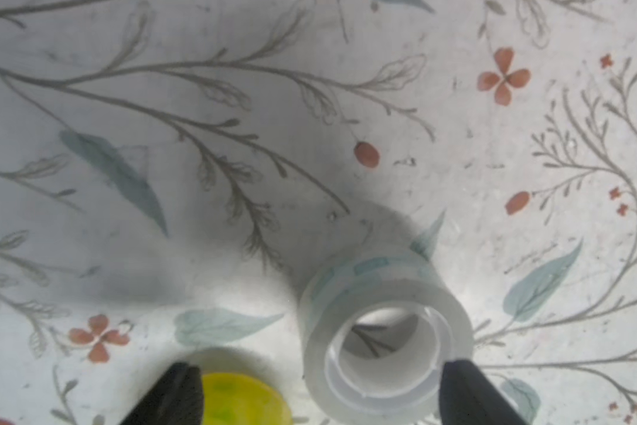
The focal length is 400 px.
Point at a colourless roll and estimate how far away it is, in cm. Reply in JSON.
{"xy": [372, 362], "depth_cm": 12.3}
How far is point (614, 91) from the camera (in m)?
0.113
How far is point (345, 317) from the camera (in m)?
0.100
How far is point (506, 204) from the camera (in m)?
0.119
